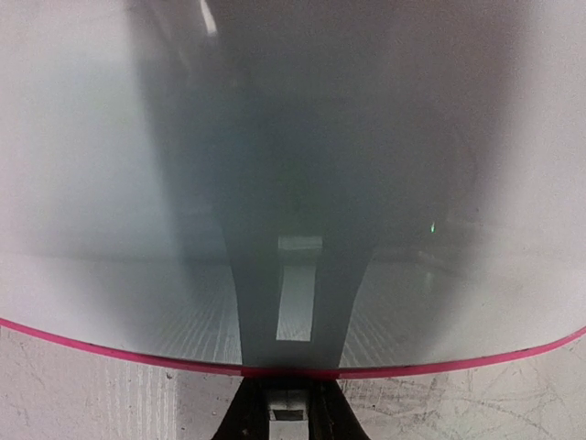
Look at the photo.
distance camera to point x=505, y=426: 9.8 cm.
point x=363, y=382 z distance from camera: 10.5 cm.
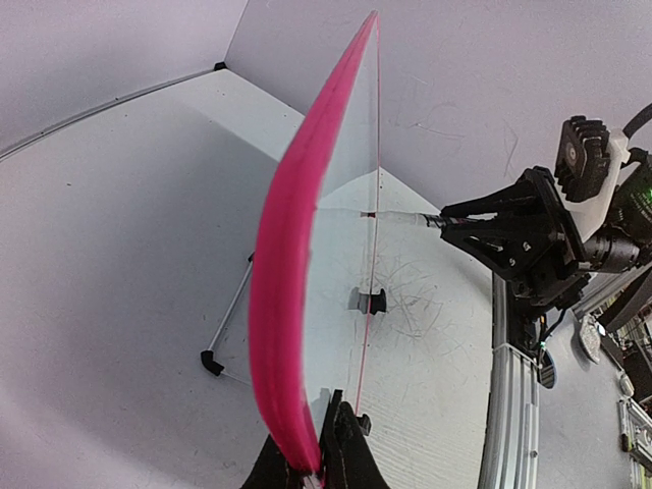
distance camera to point x=102, y=153: 38.3 cm.
point x=481, y=194 z distance from camera: 67.6 cm.
